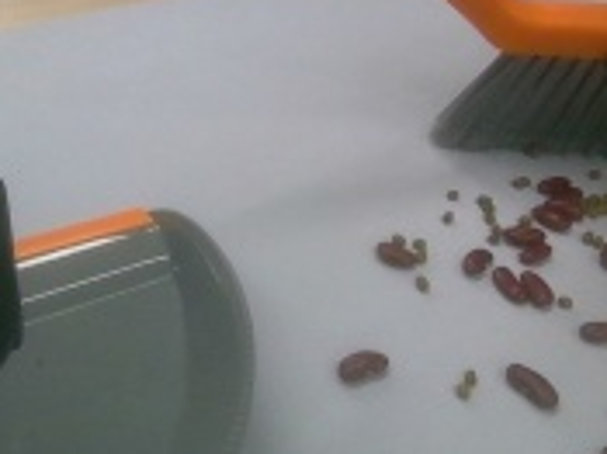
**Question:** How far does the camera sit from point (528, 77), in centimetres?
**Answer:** 34.1 centimeters

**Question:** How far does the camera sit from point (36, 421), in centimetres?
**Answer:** 21.6 centimeters

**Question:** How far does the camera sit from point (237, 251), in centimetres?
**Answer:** 28.1 centimeters

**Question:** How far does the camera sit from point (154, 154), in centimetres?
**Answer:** 32.5 centimeters

